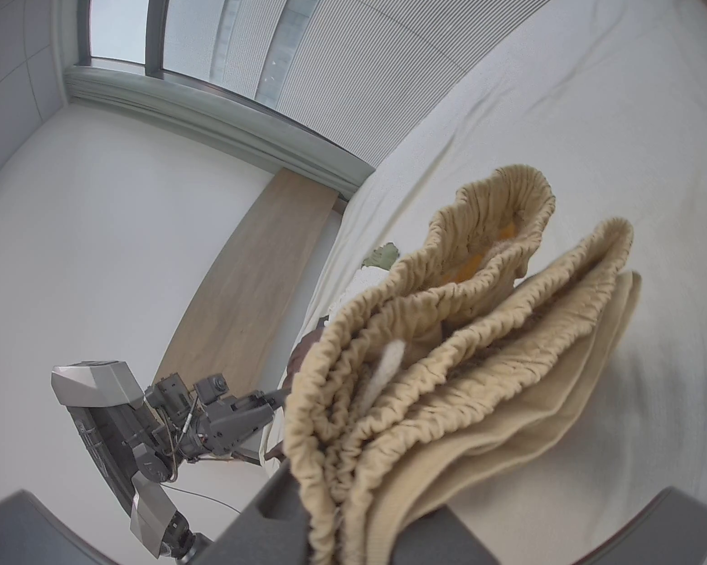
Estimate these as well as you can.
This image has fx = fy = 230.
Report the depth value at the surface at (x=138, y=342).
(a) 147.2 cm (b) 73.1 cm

b

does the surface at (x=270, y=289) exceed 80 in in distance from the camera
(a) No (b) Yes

a

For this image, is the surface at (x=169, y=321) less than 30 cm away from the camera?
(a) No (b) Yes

a

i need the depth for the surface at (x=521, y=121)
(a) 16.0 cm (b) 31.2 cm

b

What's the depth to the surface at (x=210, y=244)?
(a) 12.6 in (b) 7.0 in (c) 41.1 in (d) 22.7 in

c

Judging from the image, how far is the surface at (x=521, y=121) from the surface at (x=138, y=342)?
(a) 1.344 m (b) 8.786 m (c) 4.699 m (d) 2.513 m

a

